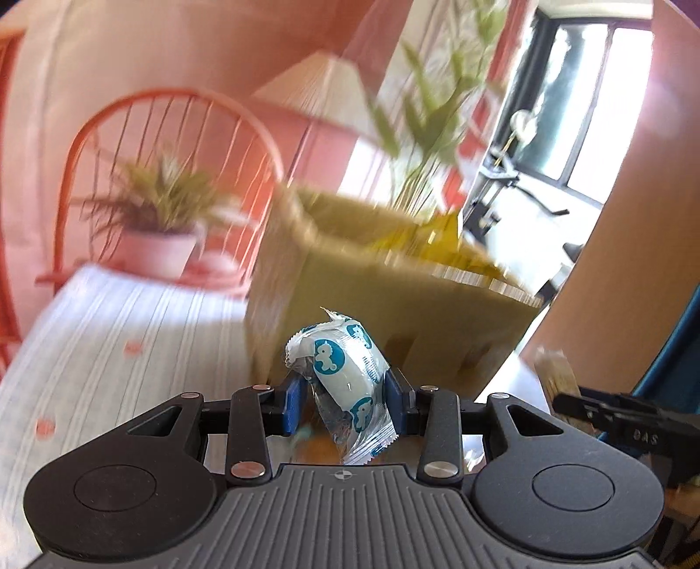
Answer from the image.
Input: Range to the blue-checked cloth @ (123, 342) (cm)? Round it. Use a full sentence.
Output: In camera coordinates, the blue-checked cloth @ (123, 342) has a depth of 35 cm.
Input: Which is more close to camera, the open cardboard box @ (372, 280) or the orange chair @ (171, 145)? Use a full sentence.
Output: Weighing the open cardboard box @ (372, 280) against the orange chair @ (171, 145) for camera distance, the nearer is the open cardboard box.
Input: How far into the scene is the potted plant @ (158, 237), counting from the camera (cm)? Round it. Use a full sentence.
Output: The picture puts the potted plant @ (158, 237) at a depth of 50 cm.
Input: what is distance of the point at (237, 87) to the camera
Report lengths in cm. Round it. Use a full sentence.
Output: The depth at the point at (237, 87) is 42 cm.
Input: Give me the depth of the point at (519, 233). Report lengths in cm. Round it. Use a full sentence.
Output: Along the camera's viewing axis, the point at (519, 233) is 147 cm out.
